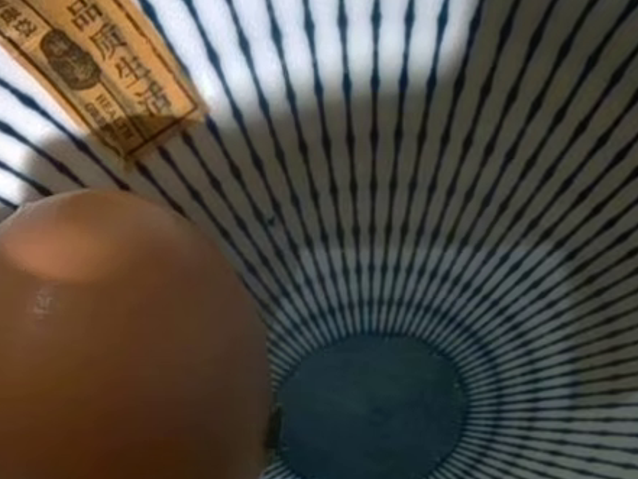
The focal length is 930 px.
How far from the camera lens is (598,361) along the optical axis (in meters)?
0.15

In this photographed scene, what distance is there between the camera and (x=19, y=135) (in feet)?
0.40

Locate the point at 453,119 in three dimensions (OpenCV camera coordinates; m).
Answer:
(0.017, -0.016, 0.129)

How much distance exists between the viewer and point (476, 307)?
14.1cm

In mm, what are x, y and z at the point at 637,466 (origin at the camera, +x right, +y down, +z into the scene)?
(51, 37, 154)

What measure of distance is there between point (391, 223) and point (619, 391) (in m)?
0.05

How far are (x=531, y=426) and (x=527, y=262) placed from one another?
2.9cm

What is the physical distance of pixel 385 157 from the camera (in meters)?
0.13

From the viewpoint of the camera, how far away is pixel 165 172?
12.6 centimetres

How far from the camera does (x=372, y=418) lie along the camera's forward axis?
146mm

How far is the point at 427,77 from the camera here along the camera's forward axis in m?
0.13

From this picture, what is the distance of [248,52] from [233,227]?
0.079ft

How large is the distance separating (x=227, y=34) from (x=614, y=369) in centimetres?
7.8

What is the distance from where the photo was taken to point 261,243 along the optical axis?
0.13m
